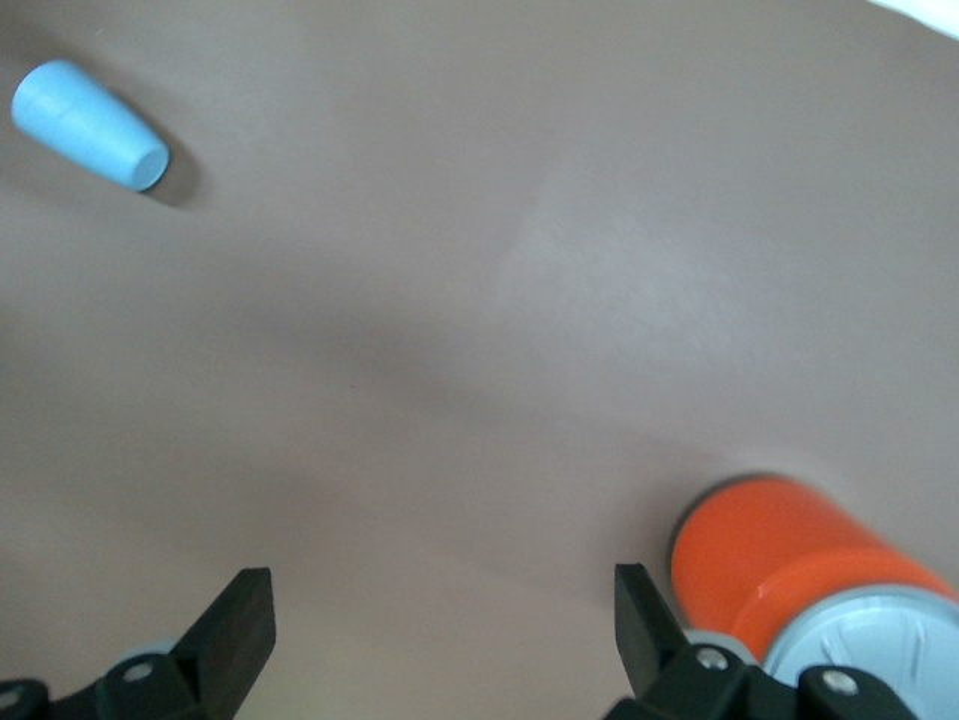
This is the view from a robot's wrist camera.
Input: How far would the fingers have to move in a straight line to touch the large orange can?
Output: The gap is 15.1 inches.
